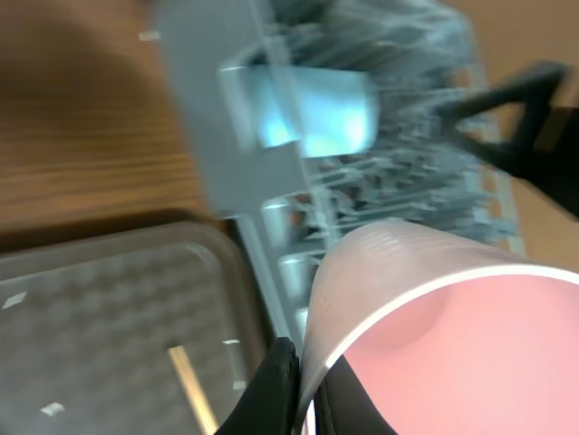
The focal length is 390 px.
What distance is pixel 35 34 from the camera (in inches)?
9.12

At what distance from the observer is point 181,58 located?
10.89 inches

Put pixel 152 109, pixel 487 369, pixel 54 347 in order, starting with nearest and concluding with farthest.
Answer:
pixel 487 369
pixel 54 347
pixel 152 109

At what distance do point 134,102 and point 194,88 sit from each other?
4.2cm

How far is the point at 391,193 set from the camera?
0.488 meters

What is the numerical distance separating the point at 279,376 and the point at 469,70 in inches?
25.32

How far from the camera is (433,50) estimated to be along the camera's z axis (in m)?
0.597

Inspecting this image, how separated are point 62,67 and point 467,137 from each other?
0.242 meters

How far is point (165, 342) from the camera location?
0.259 metres

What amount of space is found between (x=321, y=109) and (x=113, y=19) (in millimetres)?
153

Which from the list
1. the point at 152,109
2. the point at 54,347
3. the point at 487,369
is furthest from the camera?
the point at 152,109

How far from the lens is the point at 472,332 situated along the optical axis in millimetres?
118

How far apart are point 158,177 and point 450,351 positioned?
0.222 metres

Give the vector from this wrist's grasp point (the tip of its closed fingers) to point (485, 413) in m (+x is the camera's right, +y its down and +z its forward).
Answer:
(0.053, 0.022, 0.012)

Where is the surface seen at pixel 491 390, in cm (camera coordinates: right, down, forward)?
(5.8, 5.0, 11.0)

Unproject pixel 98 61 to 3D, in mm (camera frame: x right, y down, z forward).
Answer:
(-124, -101, 257)

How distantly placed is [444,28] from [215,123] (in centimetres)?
46.8

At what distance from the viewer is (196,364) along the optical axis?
27.3 centimetres

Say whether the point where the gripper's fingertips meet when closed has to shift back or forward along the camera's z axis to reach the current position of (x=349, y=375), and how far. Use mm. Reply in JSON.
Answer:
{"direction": "back", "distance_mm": 23}

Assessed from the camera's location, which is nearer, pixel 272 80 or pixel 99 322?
pixel 99 322

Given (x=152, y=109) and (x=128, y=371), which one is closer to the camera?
(x=128, y=371)

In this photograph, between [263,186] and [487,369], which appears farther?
[263,186]

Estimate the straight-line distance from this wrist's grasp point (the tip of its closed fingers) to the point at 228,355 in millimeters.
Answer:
216

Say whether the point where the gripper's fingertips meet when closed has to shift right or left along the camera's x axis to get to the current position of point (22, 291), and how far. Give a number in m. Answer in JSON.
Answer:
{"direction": "left", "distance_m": 0.141}

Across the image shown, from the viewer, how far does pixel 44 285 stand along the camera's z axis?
0.214 meters

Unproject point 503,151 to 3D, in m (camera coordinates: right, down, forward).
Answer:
(0.125, -0.038, 0.222)

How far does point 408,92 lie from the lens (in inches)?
22.51
